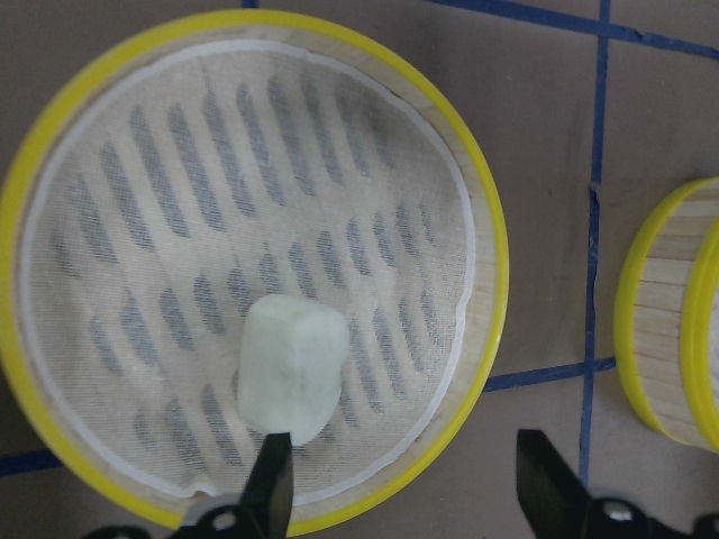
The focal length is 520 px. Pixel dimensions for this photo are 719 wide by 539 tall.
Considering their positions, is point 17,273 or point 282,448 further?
point 17,273

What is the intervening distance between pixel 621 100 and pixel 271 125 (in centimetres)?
26.5

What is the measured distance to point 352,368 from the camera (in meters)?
0.267

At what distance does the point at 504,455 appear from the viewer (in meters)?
0.356

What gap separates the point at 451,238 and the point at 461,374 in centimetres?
7.1

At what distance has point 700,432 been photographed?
359 millimetres

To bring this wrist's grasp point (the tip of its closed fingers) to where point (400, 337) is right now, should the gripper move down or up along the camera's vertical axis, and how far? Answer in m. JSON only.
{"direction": "up", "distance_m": 0.022}

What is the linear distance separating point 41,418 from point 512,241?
0.273m

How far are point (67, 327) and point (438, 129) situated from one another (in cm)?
18.1

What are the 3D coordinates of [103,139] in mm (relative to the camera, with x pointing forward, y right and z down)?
(200, -99, -51)

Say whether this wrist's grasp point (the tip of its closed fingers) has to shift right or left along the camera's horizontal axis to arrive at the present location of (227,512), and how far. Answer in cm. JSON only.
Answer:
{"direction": "left", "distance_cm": 4.0}

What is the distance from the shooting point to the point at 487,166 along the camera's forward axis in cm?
25.2

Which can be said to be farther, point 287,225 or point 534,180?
point 534,180

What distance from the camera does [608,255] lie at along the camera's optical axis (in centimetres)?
37.9

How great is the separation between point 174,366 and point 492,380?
20.7cm

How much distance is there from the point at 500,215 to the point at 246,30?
0.143 metres

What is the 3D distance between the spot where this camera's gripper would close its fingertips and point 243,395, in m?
0.107

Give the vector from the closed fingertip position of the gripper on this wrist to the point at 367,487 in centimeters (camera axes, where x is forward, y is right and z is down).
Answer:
(8.8, -1.0, 4.6)

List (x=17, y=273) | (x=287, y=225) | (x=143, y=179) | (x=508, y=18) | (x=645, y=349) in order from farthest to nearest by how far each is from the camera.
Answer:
(x=645, y=349) > (x=508, y=18) > (x=287, y=225) > (x=143, y=179) > (x=17, y=273)

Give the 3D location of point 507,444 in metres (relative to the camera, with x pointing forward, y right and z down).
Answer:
(0.356, 0.099, 0.118)

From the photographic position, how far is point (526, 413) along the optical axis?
361 millimetres

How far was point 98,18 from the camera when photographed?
23.0 cm

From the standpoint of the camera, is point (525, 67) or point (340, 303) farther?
point (525, 67)

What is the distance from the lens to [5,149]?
22.1 centimetres

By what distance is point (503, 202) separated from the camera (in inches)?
13.11

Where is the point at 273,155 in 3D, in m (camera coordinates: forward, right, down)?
(0.239, -0.041, -0.053)

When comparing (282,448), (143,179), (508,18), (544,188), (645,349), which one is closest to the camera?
(282,448)
